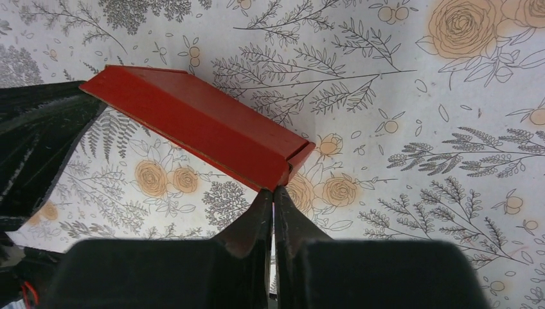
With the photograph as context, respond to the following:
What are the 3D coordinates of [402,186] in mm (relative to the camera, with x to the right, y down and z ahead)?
(98, 22, 213)

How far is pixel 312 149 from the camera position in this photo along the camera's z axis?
212 mm

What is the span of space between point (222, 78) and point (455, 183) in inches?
7.76

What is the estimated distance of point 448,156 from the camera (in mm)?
198

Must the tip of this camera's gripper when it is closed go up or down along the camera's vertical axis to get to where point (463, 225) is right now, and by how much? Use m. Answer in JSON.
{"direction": "down", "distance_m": 0.033}

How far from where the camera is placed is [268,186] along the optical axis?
0.139 m

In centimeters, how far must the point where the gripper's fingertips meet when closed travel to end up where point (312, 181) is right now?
9.0

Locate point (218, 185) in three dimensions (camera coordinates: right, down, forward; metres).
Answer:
(-0.054, 0.026, 0.262)

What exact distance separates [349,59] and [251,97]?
3.20 inches

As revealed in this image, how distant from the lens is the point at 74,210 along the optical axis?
0.332m

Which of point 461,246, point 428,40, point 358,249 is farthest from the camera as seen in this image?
point 461,246

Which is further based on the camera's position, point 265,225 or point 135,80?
point 135,80

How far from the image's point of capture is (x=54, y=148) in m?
0.155

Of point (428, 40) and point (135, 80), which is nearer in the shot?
point (135, 80)

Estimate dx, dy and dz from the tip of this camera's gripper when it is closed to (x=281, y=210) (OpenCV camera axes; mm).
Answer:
(3, 2, -45)

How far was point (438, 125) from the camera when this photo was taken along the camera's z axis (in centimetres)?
19.5

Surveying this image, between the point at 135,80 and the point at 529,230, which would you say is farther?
the point at 529,230

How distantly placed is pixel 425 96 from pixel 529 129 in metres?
0.067

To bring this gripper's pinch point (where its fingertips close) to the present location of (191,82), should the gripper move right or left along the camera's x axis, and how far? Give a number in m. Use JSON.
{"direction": "left", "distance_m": 0.062}

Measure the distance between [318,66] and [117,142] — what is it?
0.705ft

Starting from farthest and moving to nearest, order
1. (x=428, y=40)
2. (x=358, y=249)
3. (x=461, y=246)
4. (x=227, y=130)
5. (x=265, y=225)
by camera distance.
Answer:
1. (x=461, y=246)
2. (x=428, y=40)
3. (x=227, y=130)
4. (x=265, y=225)
5. (x=358, y=249)

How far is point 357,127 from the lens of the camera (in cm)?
21.1

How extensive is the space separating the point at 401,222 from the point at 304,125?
109 millimetres

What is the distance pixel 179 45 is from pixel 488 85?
0.233m

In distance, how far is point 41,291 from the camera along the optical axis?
1.277 ft

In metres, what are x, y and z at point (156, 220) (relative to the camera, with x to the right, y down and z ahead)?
(-0.127, 0.067, 0.297)

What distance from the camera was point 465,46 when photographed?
0.584 ft
